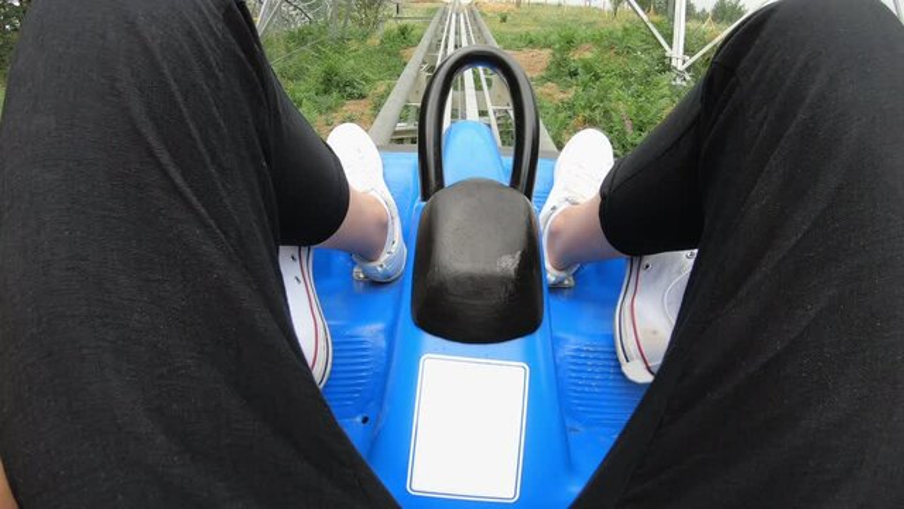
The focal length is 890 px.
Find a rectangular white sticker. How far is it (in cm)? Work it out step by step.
Location: (469, 429)
Endpoints: (461, 498), (476, 359)
Apparent size = √((476 - 461)² + (498 - 359)²) = 140 px
Physical size ≈ 13.1 cm
Depth = focal length · physical size / apparent size = 890 · 13.1 / 140 = 83.3 cm
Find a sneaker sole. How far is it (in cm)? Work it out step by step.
Location: (307, 310)
Endpoints: (291, 246), (322, 386)
Apparent size = √((322 - 291)² + (386 - 246)²) = 143 px
Physical size ≈ 15.6 cm
Depth = focal length · physical size / apparent size = 890 · 15.6 / 143 = 97.1 cm
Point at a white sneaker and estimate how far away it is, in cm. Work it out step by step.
Location: (375, 185)
Endpoints: (349, 123), (393, 280)
Apparent size = √((393 - 349)² + (280 - 123)²) = 163 px
Physical size ≈ 21.7 cm
Depth = focal length · physical size / apparent size = 890 · 21.7 / 163 = 118.5 cm
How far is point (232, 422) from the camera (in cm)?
57.0
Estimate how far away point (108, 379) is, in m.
0.53
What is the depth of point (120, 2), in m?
0.64
